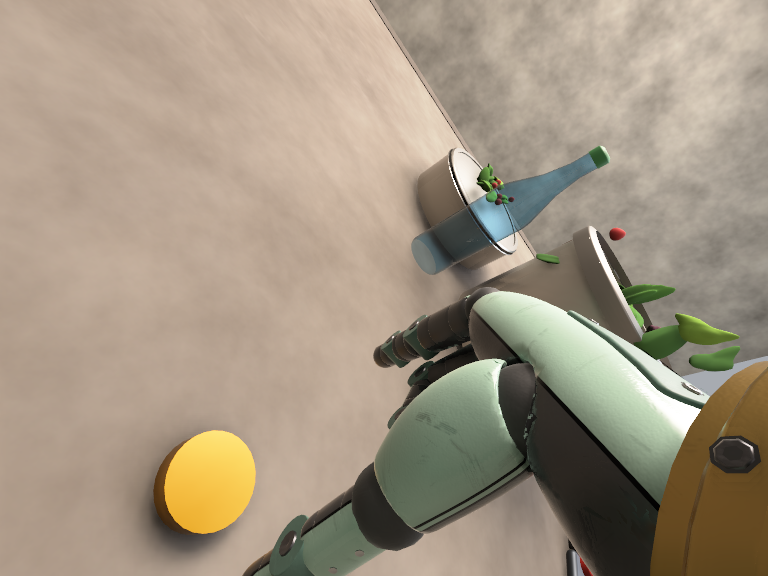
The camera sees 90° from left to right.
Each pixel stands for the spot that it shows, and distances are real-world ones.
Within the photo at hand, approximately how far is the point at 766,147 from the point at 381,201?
9.433ft

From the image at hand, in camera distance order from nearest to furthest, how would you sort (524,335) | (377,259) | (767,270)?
(524,335) < (377,259) < (767,270)

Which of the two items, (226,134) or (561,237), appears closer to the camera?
(226,134)

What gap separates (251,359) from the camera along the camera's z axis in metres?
0.28

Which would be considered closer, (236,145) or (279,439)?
(279,439)

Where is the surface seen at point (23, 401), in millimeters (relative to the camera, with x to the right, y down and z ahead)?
(-170, 54, 181)

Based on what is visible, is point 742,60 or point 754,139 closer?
point 742,60

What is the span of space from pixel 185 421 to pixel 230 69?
0.36 meters

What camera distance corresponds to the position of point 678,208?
2519 millimetres

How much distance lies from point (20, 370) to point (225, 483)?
0.381 ft

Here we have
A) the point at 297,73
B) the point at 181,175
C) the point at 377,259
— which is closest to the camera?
the point at 181,175

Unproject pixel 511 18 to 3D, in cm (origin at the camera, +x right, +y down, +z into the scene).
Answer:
(77.0, -162.8, 232.0)

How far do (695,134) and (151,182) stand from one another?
2.99 meters

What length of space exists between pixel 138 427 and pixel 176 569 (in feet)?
0.25

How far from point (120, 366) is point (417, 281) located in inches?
14.19

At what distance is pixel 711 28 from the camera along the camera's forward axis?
206.1 centimetres

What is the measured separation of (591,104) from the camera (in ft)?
7.87

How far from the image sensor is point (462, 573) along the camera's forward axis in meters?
0.35

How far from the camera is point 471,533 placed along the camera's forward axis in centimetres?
38.4

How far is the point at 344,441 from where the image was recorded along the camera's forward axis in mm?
313

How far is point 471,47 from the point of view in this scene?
8.069 ft

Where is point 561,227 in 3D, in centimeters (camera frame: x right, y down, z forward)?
(130.4, -44.4, 282.2)

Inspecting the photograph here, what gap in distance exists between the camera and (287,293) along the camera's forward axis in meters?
0.33
